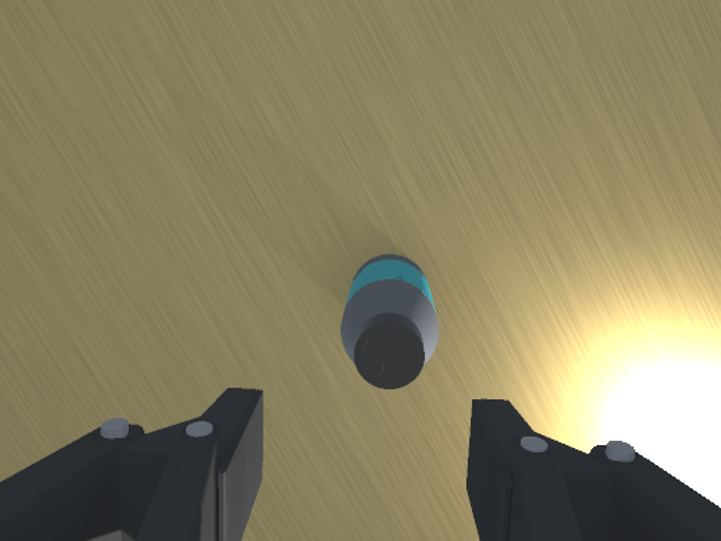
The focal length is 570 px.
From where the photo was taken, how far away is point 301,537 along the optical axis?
38.2cm

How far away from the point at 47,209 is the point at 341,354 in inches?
7.65

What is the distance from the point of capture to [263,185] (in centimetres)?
32.9

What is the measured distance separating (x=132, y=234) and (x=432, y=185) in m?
0.18

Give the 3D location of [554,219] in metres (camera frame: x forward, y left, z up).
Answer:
(0.325, -0.111, 0.029)

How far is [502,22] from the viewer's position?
302 mm

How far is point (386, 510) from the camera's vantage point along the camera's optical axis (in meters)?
0.37

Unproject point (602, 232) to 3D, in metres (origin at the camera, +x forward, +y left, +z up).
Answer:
(0.325, -0.138, 0.022)

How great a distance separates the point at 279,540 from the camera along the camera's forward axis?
383 mm

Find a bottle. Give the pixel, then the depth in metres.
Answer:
(389, 321), 0.242 metres

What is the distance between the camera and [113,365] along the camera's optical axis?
361 mm

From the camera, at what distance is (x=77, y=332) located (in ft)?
1.17

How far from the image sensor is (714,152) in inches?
12.27
